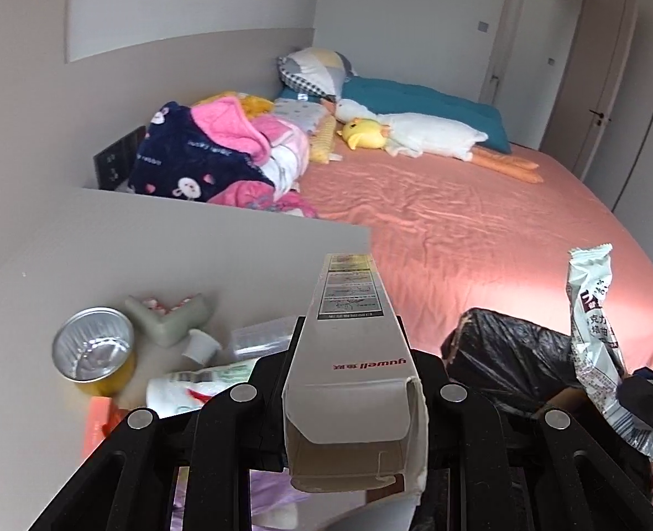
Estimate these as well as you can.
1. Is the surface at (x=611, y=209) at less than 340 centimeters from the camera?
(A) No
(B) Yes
B
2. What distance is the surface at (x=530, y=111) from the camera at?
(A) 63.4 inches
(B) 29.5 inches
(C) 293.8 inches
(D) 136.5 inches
D
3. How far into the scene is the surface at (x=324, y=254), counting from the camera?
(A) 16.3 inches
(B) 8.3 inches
A
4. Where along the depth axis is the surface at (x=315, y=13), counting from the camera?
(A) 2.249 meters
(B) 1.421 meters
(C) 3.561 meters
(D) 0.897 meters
A
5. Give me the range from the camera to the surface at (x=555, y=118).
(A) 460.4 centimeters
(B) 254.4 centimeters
B
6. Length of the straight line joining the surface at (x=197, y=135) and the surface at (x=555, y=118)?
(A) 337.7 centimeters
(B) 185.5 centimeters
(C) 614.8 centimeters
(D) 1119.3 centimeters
A
